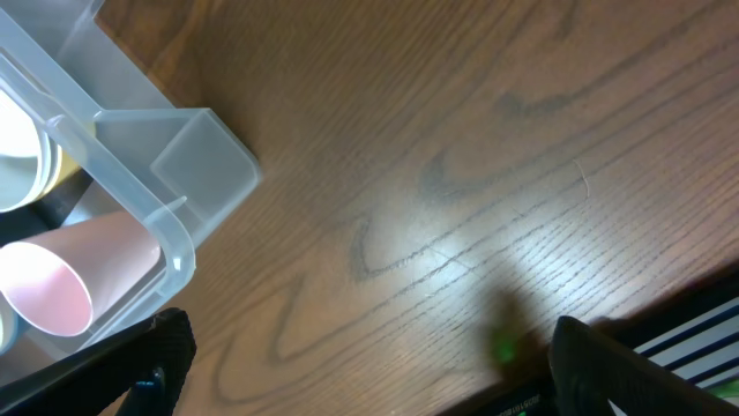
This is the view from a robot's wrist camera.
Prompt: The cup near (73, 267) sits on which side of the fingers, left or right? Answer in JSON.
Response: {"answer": "left"}

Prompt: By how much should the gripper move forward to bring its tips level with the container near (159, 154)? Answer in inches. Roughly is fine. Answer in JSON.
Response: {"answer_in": 9}

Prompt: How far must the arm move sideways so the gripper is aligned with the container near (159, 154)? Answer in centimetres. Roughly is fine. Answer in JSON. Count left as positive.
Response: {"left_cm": 17}

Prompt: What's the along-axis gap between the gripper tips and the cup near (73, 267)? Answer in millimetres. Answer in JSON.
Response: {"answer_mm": 120}

